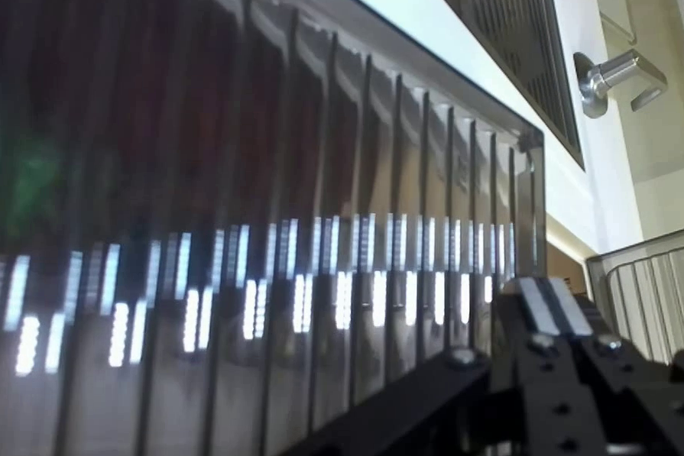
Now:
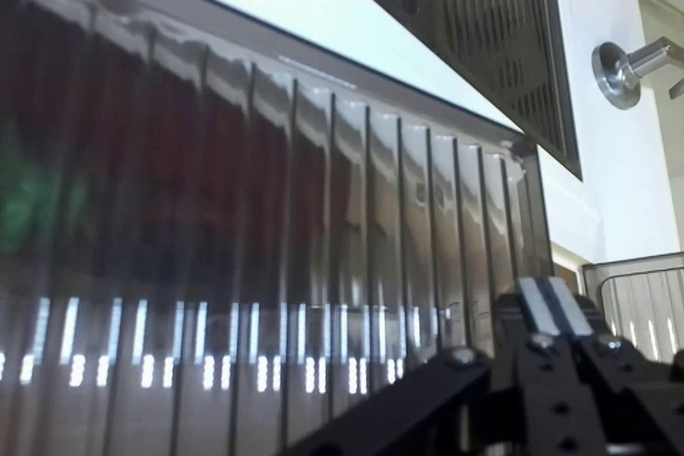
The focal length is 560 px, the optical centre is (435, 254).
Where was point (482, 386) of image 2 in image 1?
on the gripper
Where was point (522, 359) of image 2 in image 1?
on the gripper
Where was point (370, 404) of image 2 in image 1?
on the gripper
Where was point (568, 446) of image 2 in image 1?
on the gripper
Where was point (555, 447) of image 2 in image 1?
on the gripper
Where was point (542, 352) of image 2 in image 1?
on the gripper
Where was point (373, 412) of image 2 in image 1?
on the gripper
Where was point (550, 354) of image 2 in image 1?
on the gripper
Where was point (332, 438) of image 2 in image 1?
on the gripper
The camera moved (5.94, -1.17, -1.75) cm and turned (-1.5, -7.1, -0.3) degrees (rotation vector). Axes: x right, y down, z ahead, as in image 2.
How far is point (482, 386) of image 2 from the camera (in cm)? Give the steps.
Match in image 1: it moves with the camera, so can't triangulate
Estimated depth ≈ 11.7 cm
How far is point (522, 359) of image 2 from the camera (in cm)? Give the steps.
Match in image 1: it moves with the camera, so can't triangulate
Estimated depth ≈ 12.3 cm
